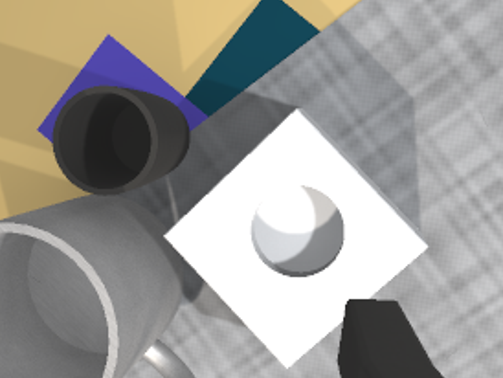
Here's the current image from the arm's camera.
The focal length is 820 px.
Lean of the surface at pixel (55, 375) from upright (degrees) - 0°
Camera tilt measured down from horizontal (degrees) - 81°
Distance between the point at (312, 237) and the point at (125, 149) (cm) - 8.8 centimetres
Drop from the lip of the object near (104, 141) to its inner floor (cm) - 5.9 centimetres
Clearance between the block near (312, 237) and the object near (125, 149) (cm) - 1.7 centimetres
